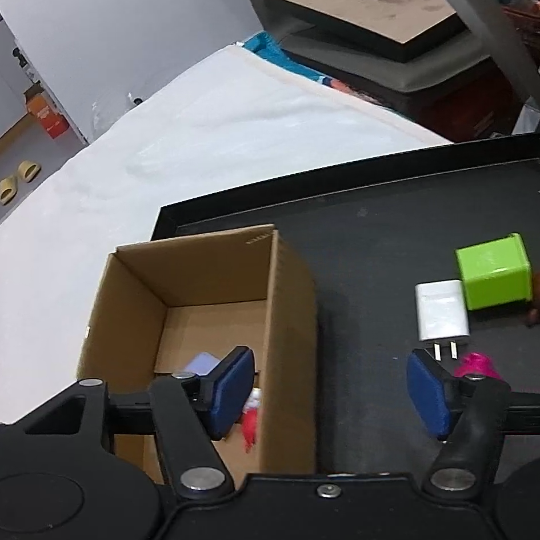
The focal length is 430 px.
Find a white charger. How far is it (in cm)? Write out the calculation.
Location: (440, 310)
Edge pixels: (418, 323), (467, 317)
Span in the image = √((467 - 418)² + (323 - 317)²) = 49 px
True span ≈ 3.7 cm
Depth = focal length × true span / span in the image = 430 × 3.7 / 49 = 32.5 cm
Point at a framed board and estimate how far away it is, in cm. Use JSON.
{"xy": [374, 13], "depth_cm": 65.5}
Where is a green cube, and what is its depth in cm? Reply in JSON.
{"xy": [495, 270], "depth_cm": 28.5}
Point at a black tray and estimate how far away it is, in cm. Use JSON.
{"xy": [374, 242], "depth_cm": 38.1}
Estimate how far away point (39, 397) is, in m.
0.381
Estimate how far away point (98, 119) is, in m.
1.351
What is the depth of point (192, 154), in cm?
55.2
